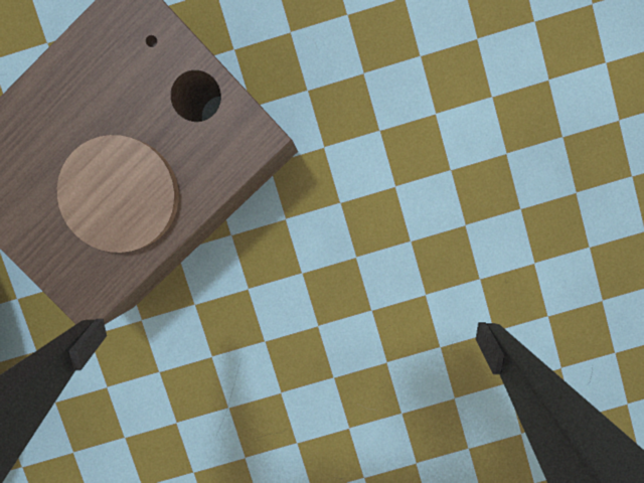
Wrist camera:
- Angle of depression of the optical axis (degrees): 84 degrees
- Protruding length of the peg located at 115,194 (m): 0.006 m
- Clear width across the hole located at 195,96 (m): 0.020 m
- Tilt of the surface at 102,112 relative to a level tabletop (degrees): 0 degrees
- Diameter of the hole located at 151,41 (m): 0.005 m
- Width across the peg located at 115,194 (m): 0.045 m
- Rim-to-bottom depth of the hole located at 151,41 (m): 0.005 m
